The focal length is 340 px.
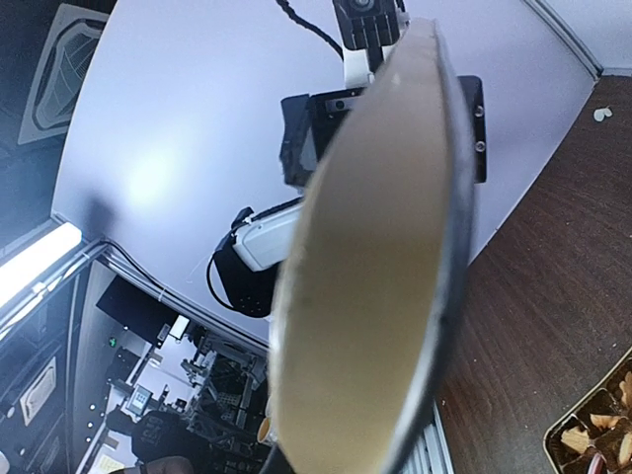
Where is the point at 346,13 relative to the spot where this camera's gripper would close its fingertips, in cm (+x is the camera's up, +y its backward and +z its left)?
(18.5, -7.6, -1.3)

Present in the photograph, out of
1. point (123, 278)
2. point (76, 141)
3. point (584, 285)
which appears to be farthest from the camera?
point (123, 278)

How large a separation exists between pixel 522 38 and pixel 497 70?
102 millimetres

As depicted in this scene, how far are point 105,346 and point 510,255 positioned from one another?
5.001m

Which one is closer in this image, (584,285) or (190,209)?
(584,285)

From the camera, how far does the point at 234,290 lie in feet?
1.382

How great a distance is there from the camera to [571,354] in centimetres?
33.5

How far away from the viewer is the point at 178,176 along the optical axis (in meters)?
0.654

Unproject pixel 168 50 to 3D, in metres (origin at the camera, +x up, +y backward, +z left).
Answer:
(0.363, -0.546, 0.301)

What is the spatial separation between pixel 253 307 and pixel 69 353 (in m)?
5.267

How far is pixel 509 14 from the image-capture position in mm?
500

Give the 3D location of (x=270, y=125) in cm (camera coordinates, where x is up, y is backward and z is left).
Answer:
(20.8, -61.3, 9.7)

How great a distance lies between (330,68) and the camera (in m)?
0.566

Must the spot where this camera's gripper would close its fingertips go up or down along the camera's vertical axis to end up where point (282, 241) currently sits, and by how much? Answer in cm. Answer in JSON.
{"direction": "up", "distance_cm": 4.7}

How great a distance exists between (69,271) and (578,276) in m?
0.930

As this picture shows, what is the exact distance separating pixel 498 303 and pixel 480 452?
0.832 ft

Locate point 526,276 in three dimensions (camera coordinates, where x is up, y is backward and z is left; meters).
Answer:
(-0.069, -0.485, -0.344)

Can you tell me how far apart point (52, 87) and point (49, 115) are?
0.222 m

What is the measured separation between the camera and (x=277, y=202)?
674 mm

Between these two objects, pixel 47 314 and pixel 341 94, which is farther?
pixel 47 314

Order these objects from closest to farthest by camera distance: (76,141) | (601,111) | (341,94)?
(341,94)
(601,111)
(76,141)

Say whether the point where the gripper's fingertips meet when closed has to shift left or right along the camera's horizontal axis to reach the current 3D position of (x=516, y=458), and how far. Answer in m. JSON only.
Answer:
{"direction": "right", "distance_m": 0.252}

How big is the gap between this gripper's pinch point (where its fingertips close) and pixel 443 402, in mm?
515

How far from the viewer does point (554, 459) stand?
23.3cm

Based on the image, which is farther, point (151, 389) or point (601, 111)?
point (151, 389)

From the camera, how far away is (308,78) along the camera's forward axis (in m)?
0.574

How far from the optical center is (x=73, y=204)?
68.2 centimetres
